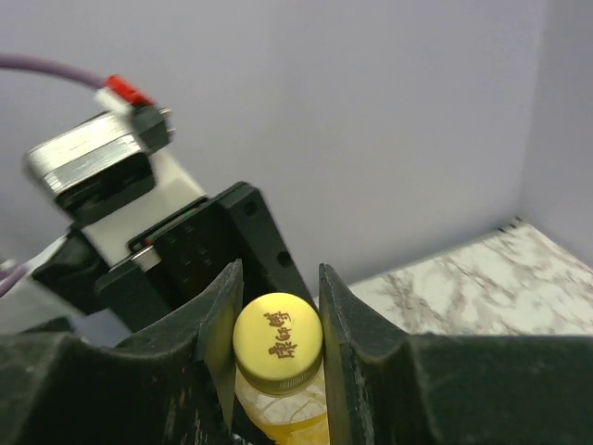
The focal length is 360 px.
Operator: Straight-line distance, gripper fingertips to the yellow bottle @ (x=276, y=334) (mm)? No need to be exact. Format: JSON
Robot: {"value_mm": 37}
